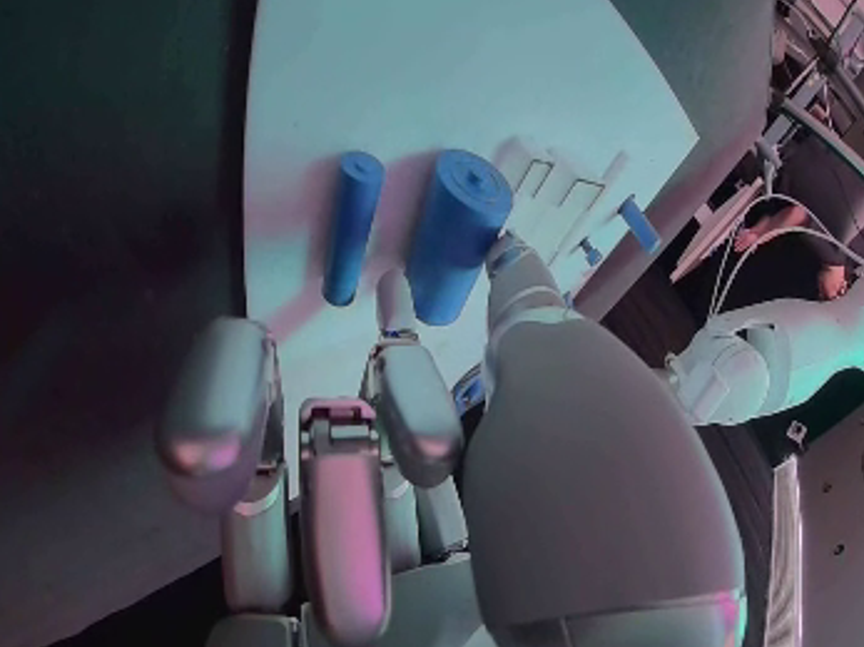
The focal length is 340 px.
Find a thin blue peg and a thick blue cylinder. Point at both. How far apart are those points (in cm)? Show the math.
Thin blue peg: at (349, 225), depth ≈ 10.0 cm
Thick blue cylinder: at (456, 235), depth ≈ 12.0 cm
Difference across the image ≈ 3.4 cm
Depth difference = 12.0 − 10.0 = 2.0 cm
Straight-line distance = √(difference across the image² + depth difference²) = √(3.4² + 2.0²) = 3.9 cm
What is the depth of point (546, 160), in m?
0.142
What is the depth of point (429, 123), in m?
0.105
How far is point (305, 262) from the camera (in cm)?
11.5
